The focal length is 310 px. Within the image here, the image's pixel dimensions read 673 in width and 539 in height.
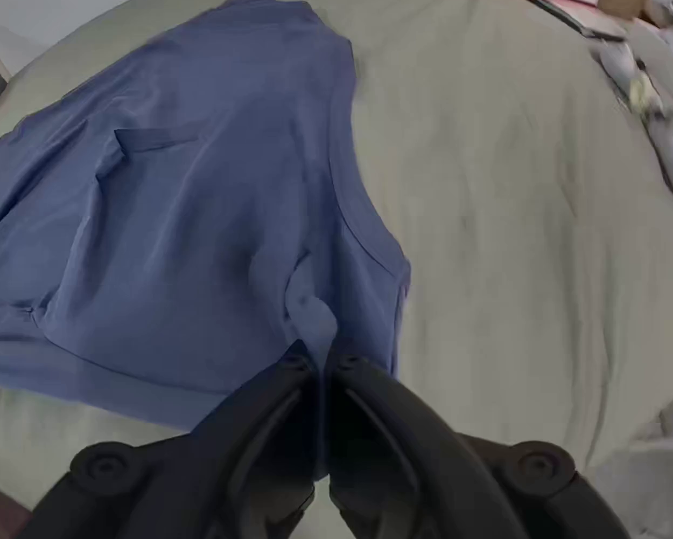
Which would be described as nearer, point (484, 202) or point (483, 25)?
point (484, 202)

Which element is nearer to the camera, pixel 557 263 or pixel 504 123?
pixel 557 263

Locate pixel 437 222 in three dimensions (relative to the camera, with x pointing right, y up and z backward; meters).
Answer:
(0.062, 0.027, -0.179)

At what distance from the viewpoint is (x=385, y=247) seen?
16.8 centimetres

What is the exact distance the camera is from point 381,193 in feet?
0.618

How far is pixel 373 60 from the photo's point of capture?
0.808 feet

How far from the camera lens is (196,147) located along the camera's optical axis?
8.15 inches

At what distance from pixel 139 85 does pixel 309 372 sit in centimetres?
36.7

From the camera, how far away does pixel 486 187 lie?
7.35 inches

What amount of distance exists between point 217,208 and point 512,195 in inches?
7.84

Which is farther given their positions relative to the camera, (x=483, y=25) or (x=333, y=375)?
(x=483, y=25)

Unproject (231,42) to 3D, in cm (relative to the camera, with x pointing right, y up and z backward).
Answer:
(-12.1, 25.8, -27.2)

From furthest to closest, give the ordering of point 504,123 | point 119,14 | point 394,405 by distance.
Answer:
point 119,14, point 504,123, point 394,405

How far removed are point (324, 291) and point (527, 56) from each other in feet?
1.146

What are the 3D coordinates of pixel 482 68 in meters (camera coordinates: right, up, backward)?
(0.151, 0.192, -0.238)

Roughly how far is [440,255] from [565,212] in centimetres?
10.5

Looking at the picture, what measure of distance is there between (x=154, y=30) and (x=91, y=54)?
0.177 m

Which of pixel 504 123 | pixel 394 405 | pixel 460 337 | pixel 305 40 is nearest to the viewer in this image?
pixel 394 405

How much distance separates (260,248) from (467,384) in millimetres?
136

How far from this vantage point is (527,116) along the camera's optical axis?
0.693 ft

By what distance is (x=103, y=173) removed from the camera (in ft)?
0.686

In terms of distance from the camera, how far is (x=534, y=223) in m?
0.175

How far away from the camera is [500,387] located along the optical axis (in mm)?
142
